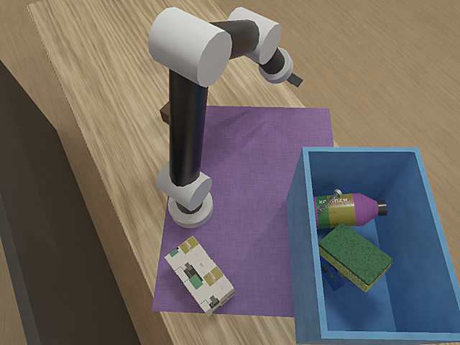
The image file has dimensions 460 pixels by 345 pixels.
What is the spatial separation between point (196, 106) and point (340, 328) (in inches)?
19.63

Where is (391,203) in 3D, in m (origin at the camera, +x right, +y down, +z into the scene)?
(0.318, 0.062, 0.672)

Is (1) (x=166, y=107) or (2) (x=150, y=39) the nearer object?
(2) (x=150, y=39)

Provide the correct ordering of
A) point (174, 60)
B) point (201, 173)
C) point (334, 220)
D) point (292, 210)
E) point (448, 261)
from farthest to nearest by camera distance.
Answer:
point (292, 210) → point (201, 173) → point (334, 220) → point (448, 261) → point (174, 60)

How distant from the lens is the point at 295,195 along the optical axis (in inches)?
25.93

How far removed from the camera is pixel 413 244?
0.586 m

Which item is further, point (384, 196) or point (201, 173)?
point (384, 196)

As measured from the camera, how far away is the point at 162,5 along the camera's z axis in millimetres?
1127

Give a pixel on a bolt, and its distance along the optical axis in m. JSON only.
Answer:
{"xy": [330, 200], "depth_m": 0.615}

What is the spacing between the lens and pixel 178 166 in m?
0.590

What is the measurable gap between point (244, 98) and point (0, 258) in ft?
3.812

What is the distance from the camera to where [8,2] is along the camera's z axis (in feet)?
6.906

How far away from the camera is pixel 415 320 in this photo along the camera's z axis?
0.578 m

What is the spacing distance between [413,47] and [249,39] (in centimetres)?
169.0

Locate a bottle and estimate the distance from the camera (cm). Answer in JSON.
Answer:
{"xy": [348, 210], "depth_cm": 60.7}

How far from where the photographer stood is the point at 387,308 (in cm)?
66.8

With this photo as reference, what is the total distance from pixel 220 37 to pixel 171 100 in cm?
12.1

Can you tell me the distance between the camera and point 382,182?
0.686 metres

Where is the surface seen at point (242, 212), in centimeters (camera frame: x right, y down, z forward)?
(2.9, 9.0, 77.3)
